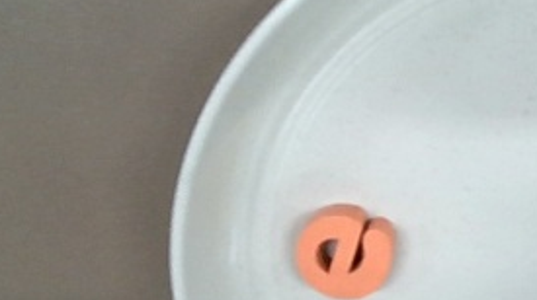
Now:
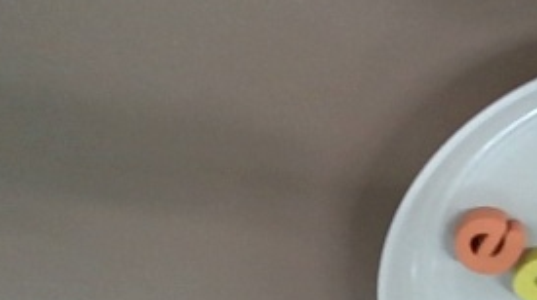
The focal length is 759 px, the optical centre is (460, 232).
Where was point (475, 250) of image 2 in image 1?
[326, 266]
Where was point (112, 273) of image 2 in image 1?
out of view
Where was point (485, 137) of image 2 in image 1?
[286, 84]
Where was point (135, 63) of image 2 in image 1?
out of view
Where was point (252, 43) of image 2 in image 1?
out of view
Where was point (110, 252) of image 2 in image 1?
out of view
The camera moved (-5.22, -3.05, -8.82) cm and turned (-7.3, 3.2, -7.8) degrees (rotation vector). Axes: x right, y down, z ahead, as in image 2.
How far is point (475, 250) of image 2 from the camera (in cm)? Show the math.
Same point in image 1: (326, 266)
Lens distortion: small
Corrected for the turn = (326, 266) rotated by (7.3, -3.2, 7.8) degrees = (284, 147)
Shift in x = 284 - 475 = -191 px
Pixels from centre = 284 - 460 = -176 px
Depth = (focal length · move right - pixels from centre · move ahead) / shift = (759 · (-5.22) - (-176) · (-8.82)) / (-191) = (-3961.98 - 1552.32) / (-191) = -5514.3 / (-191) = 28.9 cm
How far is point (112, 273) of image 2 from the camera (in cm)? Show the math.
Same point in image 1: out of view, so can't triangulate
Depth by eye ≈ 30.4 cm
